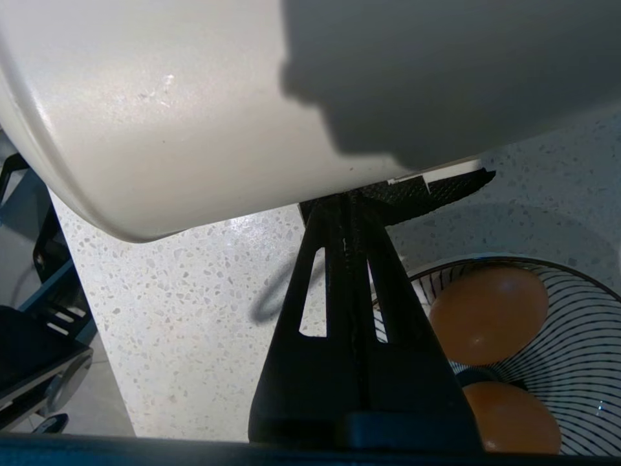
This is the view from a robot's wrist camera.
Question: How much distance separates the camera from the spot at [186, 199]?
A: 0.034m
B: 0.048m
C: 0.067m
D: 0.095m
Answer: C

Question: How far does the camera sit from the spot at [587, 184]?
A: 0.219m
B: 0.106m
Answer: A

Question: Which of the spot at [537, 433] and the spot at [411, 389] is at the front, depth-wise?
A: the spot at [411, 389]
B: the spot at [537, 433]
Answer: A

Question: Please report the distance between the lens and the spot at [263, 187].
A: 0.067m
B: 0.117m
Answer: A

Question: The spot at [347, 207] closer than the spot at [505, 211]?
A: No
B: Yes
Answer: B

